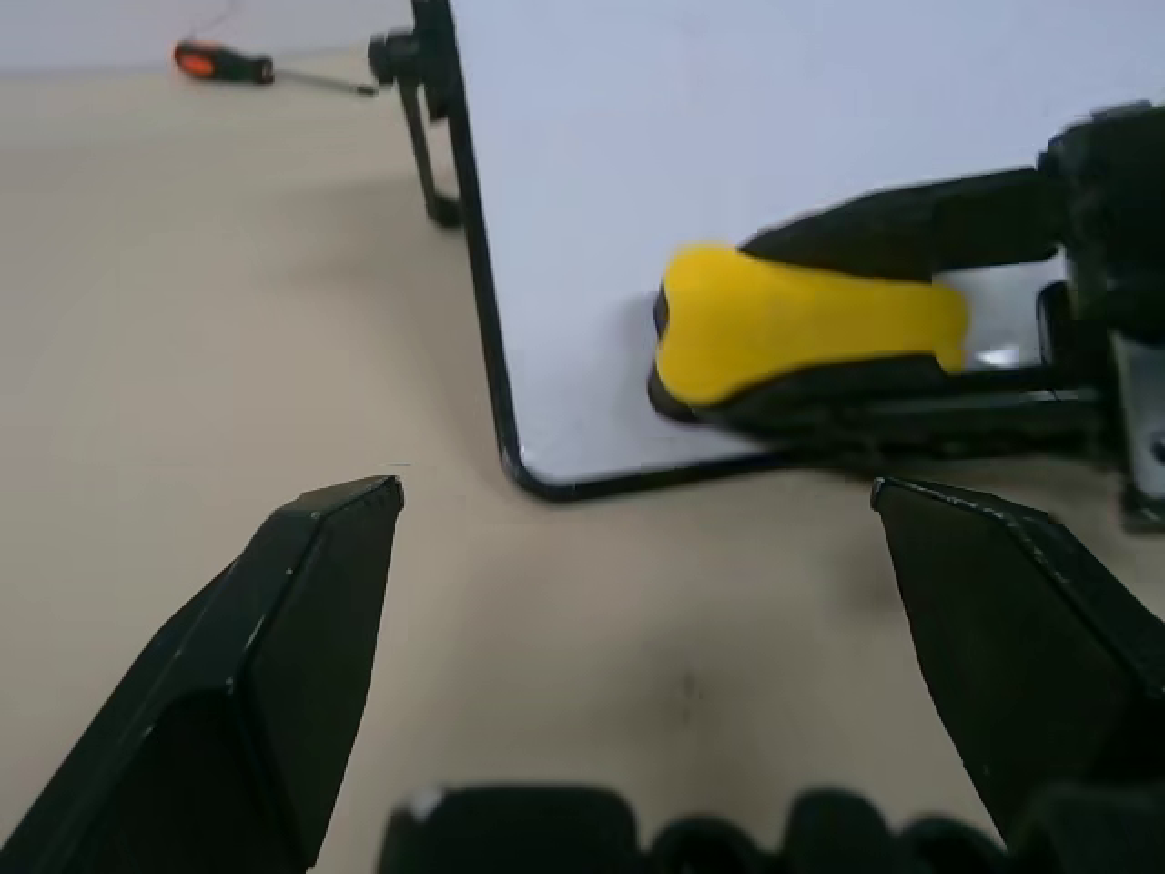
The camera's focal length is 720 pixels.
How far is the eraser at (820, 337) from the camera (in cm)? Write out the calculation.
Actual size ≈ 6.3 cm
Opposite edges: (666, 322), (963, 351)
Size in pixels = √((963 - 666)² + (351 - 322)²) = 298 px
Depth = focal length · actual size / size in pixels = 720 · 6.3 / 298 = 15.2 cm
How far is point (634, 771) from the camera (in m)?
0.122
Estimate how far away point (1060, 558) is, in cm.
7.1
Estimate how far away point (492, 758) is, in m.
0.119
